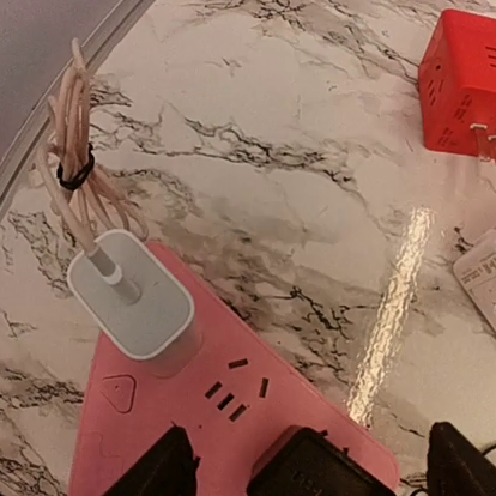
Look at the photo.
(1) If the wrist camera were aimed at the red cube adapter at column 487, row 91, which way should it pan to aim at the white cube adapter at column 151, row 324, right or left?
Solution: left
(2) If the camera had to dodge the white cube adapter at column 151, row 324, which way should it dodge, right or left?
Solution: right
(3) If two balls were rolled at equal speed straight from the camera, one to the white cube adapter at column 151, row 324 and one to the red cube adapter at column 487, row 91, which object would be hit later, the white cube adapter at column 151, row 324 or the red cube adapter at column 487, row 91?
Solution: the red cube adapter
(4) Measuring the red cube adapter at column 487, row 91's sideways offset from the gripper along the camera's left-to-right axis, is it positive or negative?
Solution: positive
